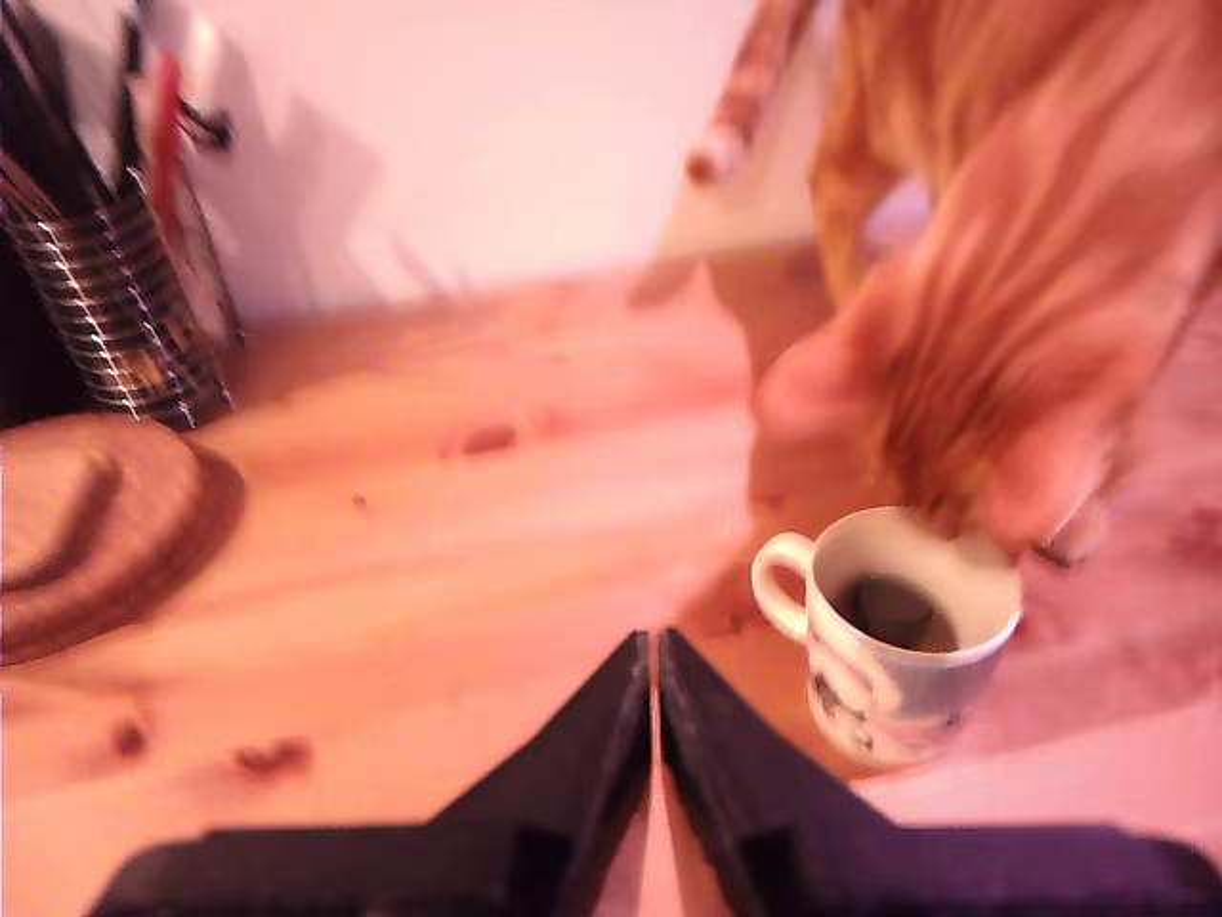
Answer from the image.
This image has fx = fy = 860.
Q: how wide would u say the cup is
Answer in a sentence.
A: From the image, the width of the cup is estimated at 9.3 centimeters.
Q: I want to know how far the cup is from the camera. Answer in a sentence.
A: The cup appears at a camera distance of 34.7 centimeters.
